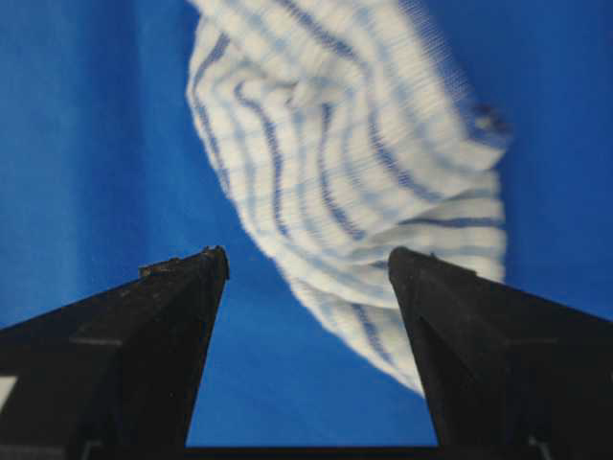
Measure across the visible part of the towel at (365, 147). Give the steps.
True span ≈ 9.3 cm
Opposite edges: (253, 238), (452, 77)
Span in pixels = √((452 − 253)² + (238 − 77)²) = 256 px
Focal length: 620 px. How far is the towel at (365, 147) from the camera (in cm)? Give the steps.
Distance = focal length × true span ÷ span in pixels = 620 × 9.3 ÷ 256 = 22.5 cm
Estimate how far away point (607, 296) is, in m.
0.274
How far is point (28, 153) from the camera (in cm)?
24.3
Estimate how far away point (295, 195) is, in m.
0.231
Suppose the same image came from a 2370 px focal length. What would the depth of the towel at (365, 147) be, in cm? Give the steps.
Distance = focal length × true span ÷ span in pixels = 2370 × 9.3 ÷ 256 = 86.1 cm
